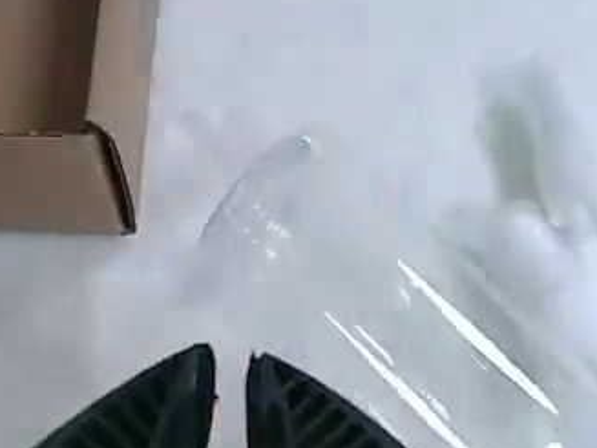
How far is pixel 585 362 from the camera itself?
0.213 m

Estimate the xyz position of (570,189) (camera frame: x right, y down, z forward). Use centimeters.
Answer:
(7.6, -0.9, 23.5)

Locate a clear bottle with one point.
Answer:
(417,326)

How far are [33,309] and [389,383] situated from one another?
92mm

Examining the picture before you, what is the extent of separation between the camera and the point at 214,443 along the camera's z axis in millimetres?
196

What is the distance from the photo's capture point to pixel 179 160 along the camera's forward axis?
0.754 ft

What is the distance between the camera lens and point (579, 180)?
0.779ft

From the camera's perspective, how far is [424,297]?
0.715 ft

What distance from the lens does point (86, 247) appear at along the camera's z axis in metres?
0.215

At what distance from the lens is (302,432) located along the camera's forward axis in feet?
0.381

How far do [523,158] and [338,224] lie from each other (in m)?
0.057

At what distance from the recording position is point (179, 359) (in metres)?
0.132

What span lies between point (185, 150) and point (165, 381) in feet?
0.379

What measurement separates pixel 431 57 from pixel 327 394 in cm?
15.2

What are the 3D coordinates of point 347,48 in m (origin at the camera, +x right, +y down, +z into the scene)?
(0.015, -0.052, 0.251)
